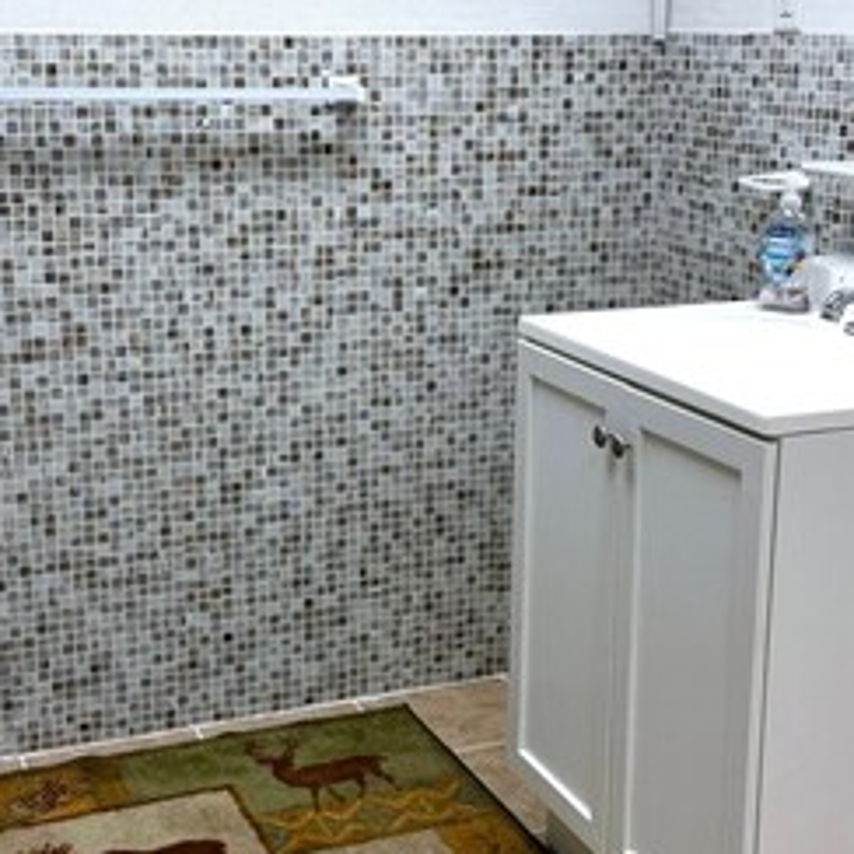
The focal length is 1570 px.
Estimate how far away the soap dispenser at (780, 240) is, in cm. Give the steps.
Edge pixels: (773, 170), (780, 312)
Real size ~ 22.7 cm
Apparent size = sqrt((780 - 773)**2 + (312 - 170)**2) = 142 px
Distance from the camera = focal length * real size / apparent size = 1570 * 22.7 / 142 = 251.0 cm
